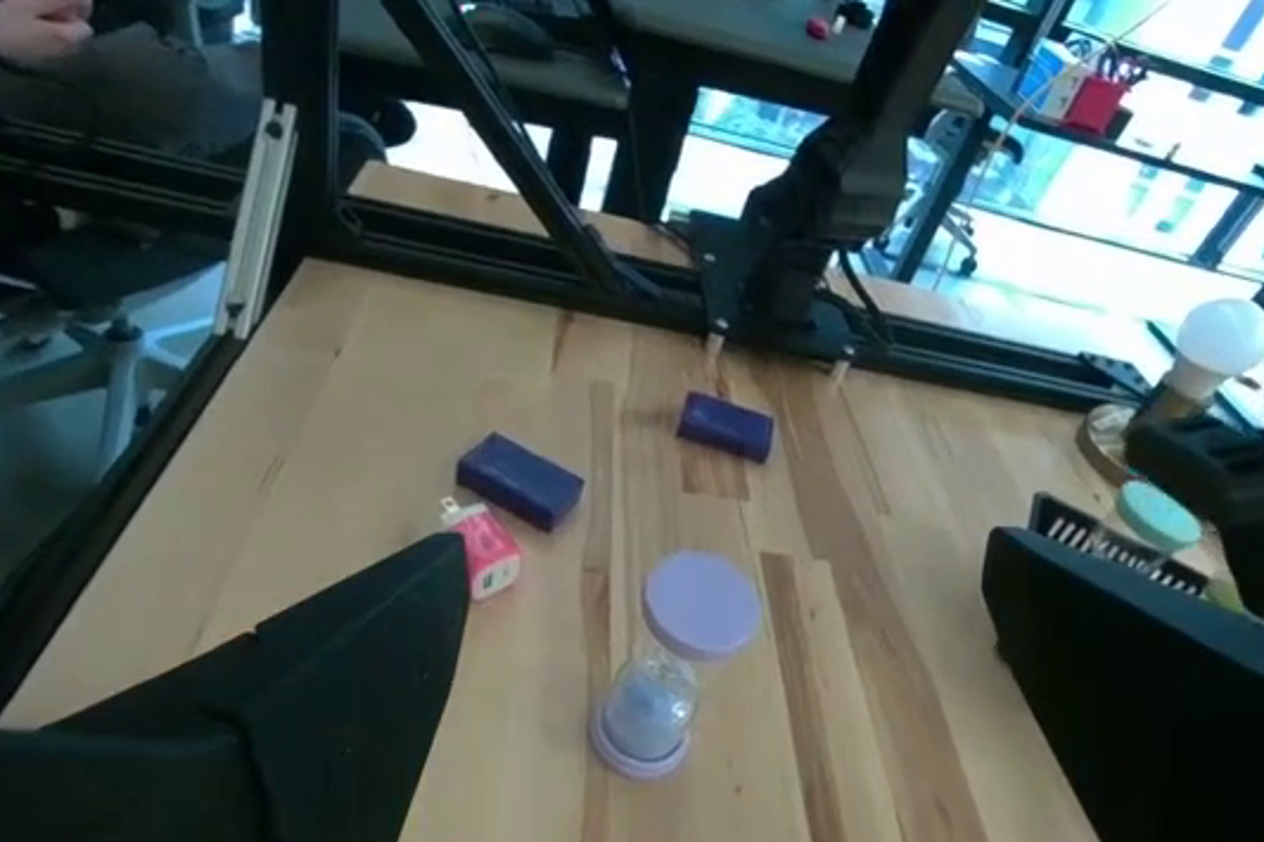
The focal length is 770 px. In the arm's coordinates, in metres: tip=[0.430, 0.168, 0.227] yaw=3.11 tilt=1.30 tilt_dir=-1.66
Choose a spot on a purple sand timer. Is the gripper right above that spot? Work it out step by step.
Purple sand timer: at (698, 591)
Spot straight below the gripper: below the image
Offset right in the image ≈ 0.026 m
Offset up in the image ≈ 0.116 m
Image right, in the arm's axes = (cos(yaw), sin(yaw)) = (cos(3.11), sin(3.11)) = (-1.000, 0.032)
Image up, in the arm's axes = (-sin(yaw), cos(yaw)) = (-0.032, -1.000)
Move = offset right × image right + offset up × image up = 0.026 × (-1.000, 0.032) + 0.116 × (-0.032, -1.000) = (-0.030, -0.115) m
Goal = tip + move = (0.430, 0.168) + (-0.030, -0.115) = (0.400, 0.053) m
Distance to move = √((-0.030)² + (-0.115)²) = 0.119 m
Lined up (within 0.02 m)? 0.119 ≥ 0.02, so no
